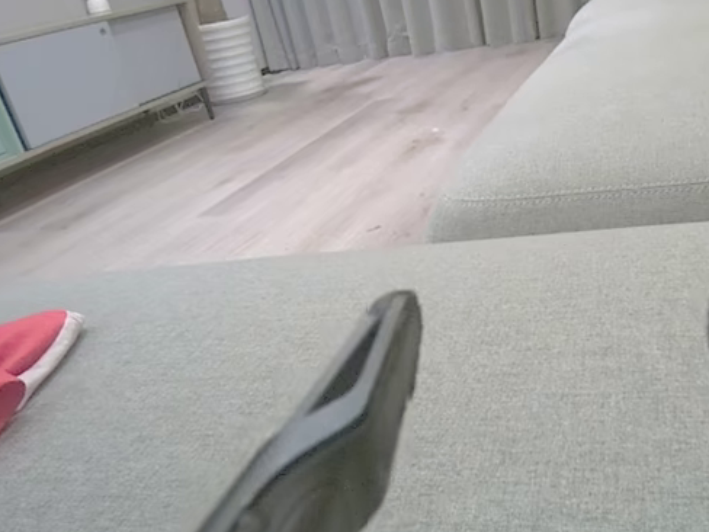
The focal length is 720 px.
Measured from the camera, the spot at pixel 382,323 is 10 cm away.
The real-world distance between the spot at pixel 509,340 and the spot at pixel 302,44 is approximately 413 cm.
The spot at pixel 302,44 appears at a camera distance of 425 cm.
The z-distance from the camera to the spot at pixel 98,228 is 218 cm.
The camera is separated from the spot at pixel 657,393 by 27 cm.
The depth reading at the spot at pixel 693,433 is 25 cm.
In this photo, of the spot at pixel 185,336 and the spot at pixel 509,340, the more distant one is the spot at pixel 185,336.
